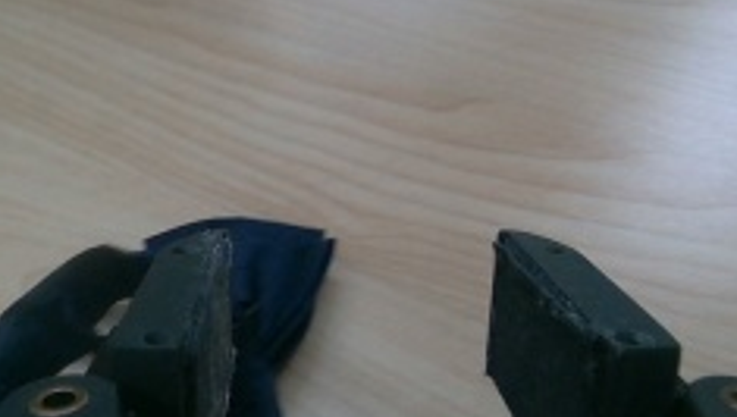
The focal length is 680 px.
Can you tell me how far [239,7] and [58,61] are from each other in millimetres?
73

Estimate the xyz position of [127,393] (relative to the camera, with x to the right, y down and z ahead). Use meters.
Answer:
(-0.025, 0.019, 0.069)

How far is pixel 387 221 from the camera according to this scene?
0.628ft

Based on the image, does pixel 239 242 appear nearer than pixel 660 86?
Yes

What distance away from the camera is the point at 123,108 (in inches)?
8.84

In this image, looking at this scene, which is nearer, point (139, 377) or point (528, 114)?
point (139, 377)

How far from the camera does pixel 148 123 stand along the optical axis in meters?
0.22

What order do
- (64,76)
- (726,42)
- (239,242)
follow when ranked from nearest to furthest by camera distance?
(239,242), (64,76), (726,42)

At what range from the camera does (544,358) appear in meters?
0.08

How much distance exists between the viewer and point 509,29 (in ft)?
0.86

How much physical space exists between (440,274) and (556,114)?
0.08m

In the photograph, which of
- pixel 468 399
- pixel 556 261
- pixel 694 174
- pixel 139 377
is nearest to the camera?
pixel 139 377

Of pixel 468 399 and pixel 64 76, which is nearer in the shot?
pixel 468 399

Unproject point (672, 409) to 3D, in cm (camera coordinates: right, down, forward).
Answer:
(3.2, 2.2, 7.4)

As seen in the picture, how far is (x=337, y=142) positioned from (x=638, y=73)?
10.8 centimetres

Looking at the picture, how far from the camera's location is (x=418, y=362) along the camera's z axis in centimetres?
16.0

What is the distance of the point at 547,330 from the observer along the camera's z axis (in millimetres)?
83

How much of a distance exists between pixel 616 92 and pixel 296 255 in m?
0.13

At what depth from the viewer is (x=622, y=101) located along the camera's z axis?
0.23 m

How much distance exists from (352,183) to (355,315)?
4.7cm

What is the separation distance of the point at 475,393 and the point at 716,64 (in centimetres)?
16.2

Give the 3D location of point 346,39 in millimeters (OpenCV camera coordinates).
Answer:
(-9, -62, 256)

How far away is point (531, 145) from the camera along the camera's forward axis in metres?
0.21
